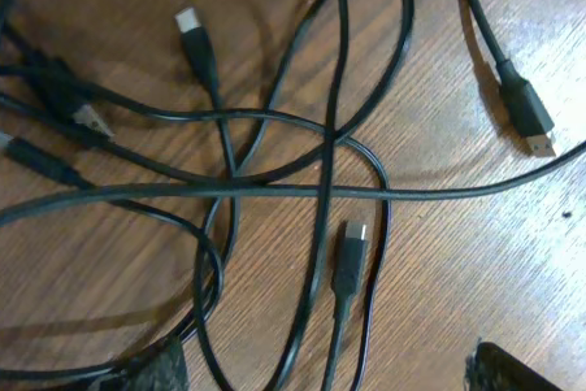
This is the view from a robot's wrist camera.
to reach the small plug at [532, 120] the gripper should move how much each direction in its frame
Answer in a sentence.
In gripper coordinates, the offset from the fingertips to the small plug at [532, 120] is 0.09 m to the right, 0.03 m up and 0.12 m forward.
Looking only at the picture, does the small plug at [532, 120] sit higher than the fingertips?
Yes.
